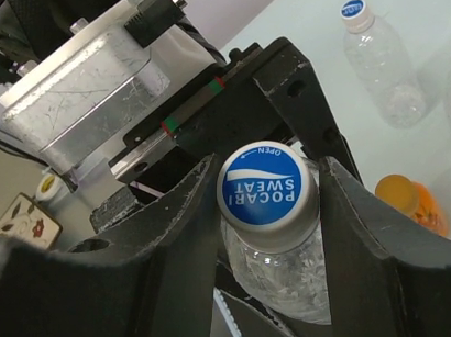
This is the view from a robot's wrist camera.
Compared to the cap at pixel 267,189, is the orange bottle more to the left or to the right in this photo?
A) right
B) left
A)
In camera depth, does carrying the orange bottle to the cap at pixel 267,189 take it farther from the lens or closer to the lens?
A) farther
B) closer
B)
Looking at the gripper camera image, is the cap at pixel 267,189 narrower than 1 centimetre?
A) Yes
B) No
B)
